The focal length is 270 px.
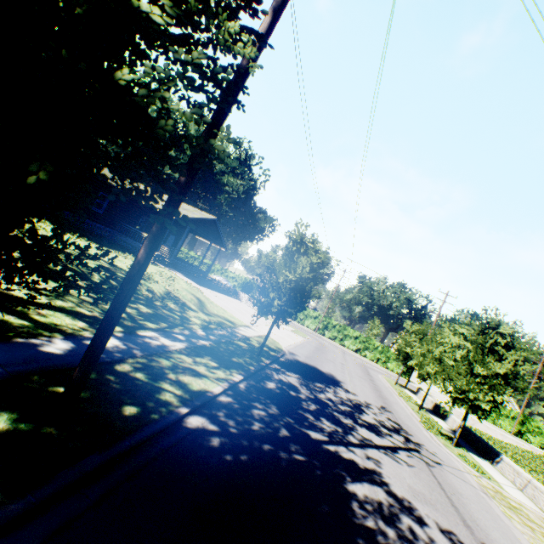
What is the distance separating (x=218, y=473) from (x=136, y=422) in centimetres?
164

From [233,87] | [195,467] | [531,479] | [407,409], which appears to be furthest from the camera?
[407,409]

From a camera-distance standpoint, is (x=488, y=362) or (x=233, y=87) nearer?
(x=233, y=87)

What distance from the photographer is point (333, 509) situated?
5043mm

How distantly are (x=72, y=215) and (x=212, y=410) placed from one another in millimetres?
5096

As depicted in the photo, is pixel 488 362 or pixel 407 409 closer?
pixel 488 362

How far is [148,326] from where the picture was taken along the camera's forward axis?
9.73 meters

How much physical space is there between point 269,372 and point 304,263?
502 centimetres

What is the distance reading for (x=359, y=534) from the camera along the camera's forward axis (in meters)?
4.73

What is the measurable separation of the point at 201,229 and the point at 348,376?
1916cm

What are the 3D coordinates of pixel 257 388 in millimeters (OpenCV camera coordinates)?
(-499, 3892, 9125)

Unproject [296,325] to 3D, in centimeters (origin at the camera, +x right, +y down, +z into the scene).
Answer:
(384, 843, 4316)

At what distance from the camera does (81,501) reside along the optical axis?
3.12 metres

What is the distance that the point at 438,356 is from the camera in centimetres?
1956

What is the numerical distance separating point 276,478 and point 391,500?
10.7ft

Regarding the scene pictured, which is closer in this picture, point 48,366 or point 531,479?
point 48,366

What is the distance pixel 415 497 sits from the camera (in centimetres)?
699

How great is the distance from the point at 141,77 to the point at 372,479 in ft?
29.1

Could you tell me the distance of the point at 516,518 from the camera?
890 cm

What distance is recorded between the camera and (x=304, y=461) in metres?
6.16

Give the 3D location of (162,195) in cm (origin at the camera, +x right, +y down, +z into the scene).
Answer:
(-55, -39, 137)

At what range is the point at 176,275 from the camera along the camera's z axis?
2134 centimetres

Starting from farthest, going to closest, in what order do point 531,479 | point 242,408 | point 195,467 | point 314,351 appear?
point 314,351 > point 531,479 > point 242,408 > point 195,467
